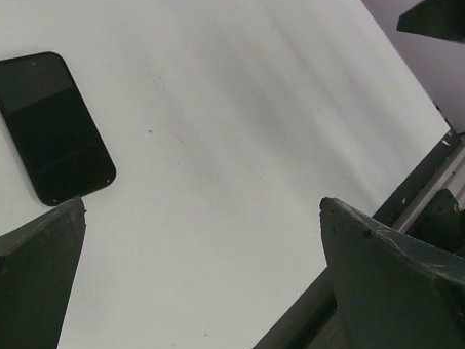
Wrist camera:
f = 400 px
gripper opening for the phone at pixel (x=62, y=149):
7.6 cm.
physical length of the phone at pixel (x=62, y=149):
14.9 cm.
